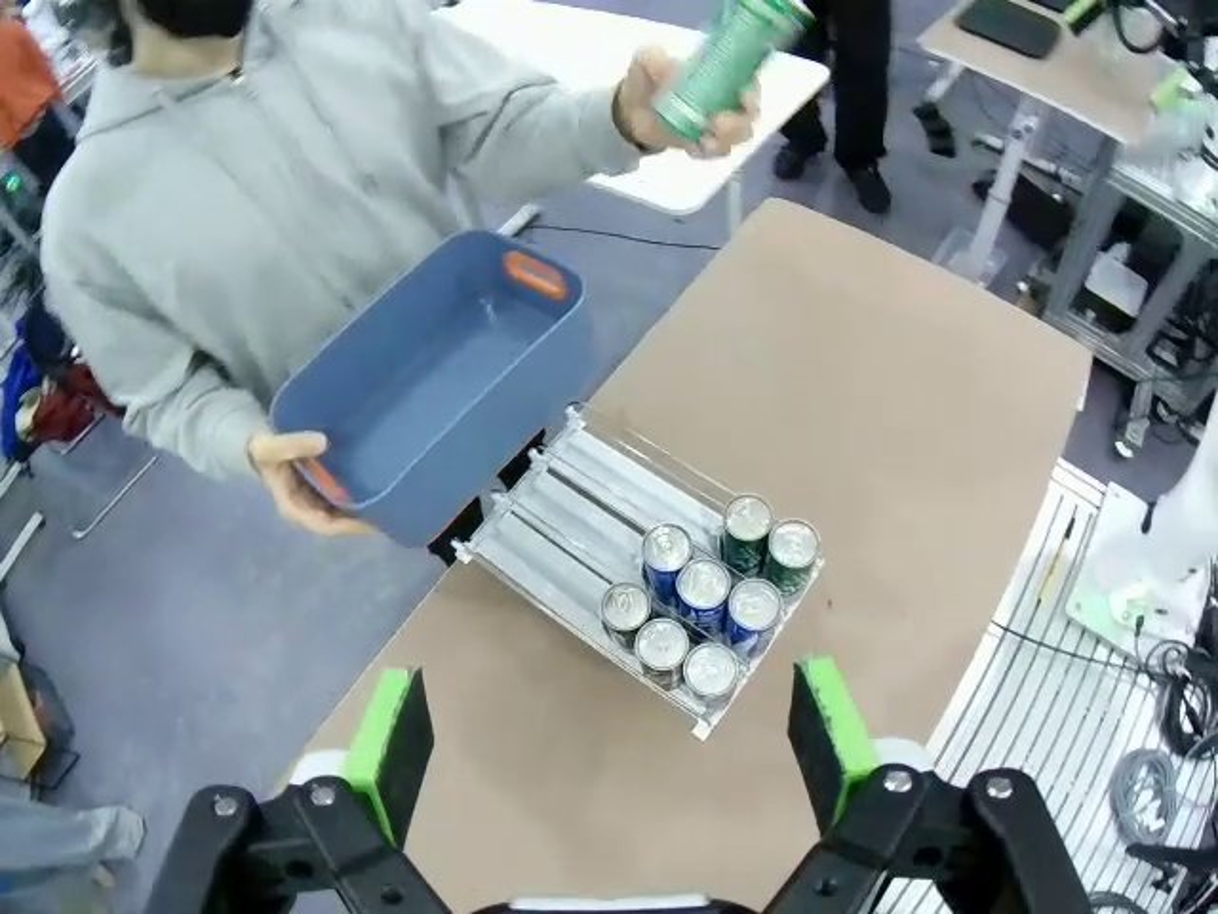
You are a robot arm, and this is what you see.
(1) is the blue can at (705,585) too wide for a gripper opening of 7 cm?
Solution: no
(2) From the camera's view, does the blue can at (705,585) sit to the right or to the left of the blue bin at (429,391)?
Solution: right
(3) In the image, to move the blue can at (705,585) to the blue bin at (429,391), is the direction down or up?
Solution: up
(4) quick one: in the image, would the blue bin at (429,391) go down or up to get to the rack at (560,541)?
Solution: down
